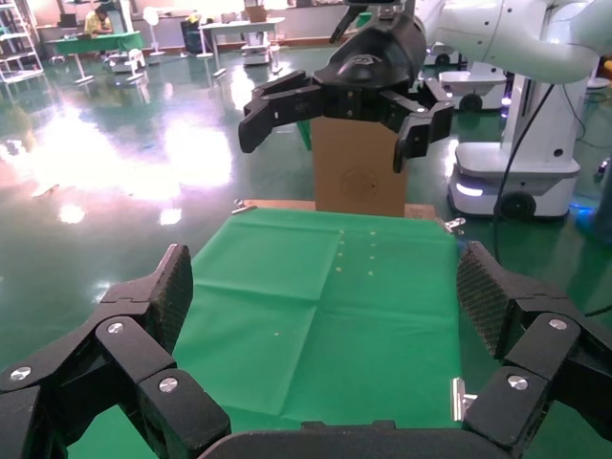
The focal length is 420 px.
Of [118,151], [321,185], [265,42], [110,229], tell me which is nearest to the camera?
[321,185]

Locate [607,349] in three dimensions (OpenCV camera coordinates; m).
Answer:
(0.071, 0.029, 0.099)

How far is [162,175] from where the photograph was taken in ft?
9.602

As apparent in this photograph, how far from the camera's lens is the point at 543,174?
6.517 feet

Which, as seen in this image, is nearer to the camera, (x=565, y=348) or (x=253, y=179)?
(x=565, y=348)

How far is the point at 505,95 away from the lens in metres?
3.709

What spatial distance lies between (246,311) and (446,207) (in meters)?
1.868

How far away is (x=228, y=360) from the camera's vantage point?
2.275 ft

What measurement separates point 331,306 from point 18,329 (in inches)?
63.51

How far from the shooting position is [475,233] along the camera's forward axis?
6.944 ft

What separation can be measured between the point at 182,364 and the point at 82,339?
63.1 centimetres

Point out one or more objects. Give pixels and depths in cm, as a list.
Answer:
- smaller upright brown cardboard box (359, 168): 166.3 cm

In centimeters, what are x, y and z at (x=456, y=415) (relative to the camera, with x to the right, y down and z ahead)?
(22.0, 27.2, 60.6)

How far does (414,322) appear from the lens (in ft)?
2.514

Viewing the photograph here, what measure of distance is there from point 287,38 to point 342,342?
5.414 m

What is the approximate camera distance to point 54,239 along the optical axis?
229.0cm

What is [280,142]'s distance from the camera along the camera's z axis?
3.436 m
